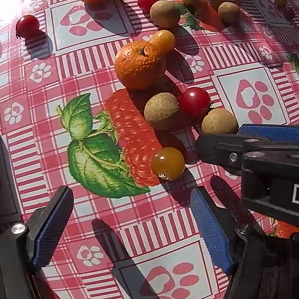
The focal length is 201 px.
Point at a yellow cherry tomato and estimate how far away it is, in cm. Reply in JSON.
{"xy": [167, 163], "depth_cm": 12.4}
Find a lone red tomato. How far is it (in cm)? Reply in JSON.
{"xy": [27, 27], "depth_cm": 14.0}
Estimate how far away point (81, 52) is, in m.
0.155
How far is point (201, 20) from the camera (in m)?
0.171
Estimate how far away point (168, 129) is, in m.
0.147
